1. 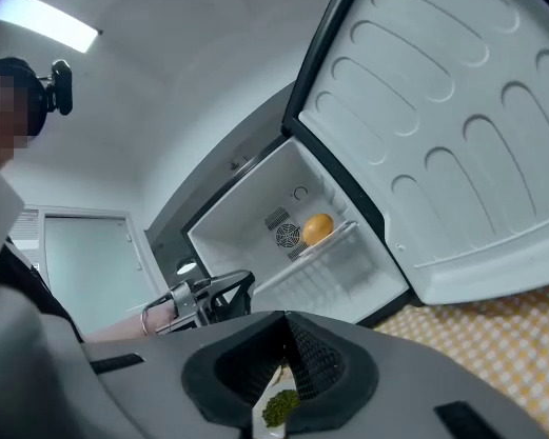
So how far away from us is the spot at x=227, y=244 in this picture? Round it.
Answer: Roughly 53 centimetres.
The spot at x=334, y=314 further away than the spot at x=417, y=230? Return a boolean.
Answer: True
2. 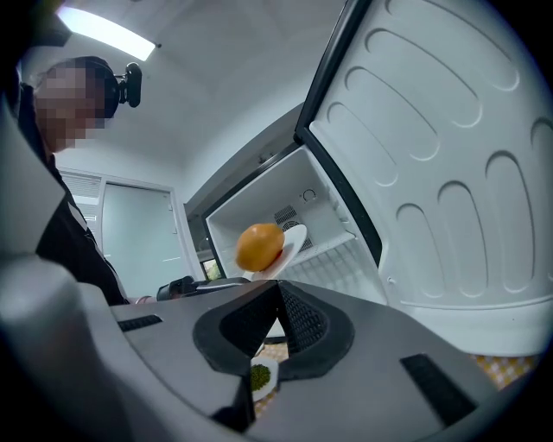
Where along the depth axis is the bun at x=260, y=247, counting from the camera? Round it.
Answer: I'd say 17 centimetres.
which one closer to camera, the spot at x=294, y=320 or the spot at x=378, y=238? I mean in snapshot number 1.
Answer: The spot at x=294, y=320 is nearer.
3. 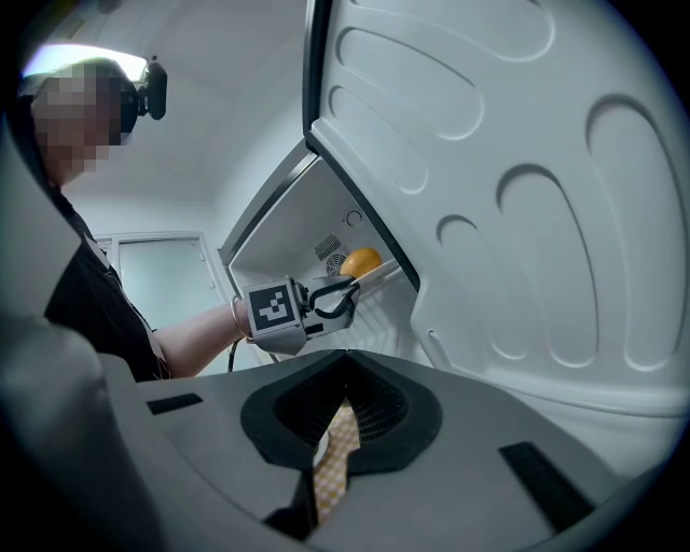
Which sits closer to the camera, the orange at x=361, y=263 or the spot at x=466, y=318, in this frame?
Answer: The spot at x=466, y=318, by the look of it.
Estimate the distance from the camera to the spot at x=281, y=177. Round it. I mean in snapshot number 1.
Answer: The camera is 45 centimetres from the spot at x=281, y=177.
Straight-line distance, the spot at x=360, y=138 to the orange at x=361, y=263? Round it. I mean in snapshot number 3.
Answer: Best guess: 21 centimetres.
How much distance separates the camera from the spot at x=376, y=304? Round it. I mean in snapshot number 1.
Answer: 28 centimetres from the camera.
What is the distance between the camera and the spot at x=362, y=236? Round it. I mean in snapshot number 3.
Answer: That's 45 centimetres.
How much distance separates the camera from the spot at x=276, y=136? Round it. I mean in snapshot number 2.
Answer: It's about 135 centimetres away.
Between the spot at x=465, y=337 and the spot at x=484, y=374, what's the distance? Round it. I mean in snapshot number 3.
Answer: About 4 centimetres.
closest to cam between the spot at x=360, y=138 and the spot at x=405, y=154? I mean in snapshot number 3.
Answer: The spot at x=405, y=154 is in front.
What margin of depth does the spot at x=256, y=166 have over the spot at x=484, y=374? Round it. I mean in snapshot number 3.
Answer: Around 118 centimetres deeper.
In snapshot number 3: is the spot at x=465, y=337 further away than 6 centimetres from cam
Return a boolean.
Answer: True
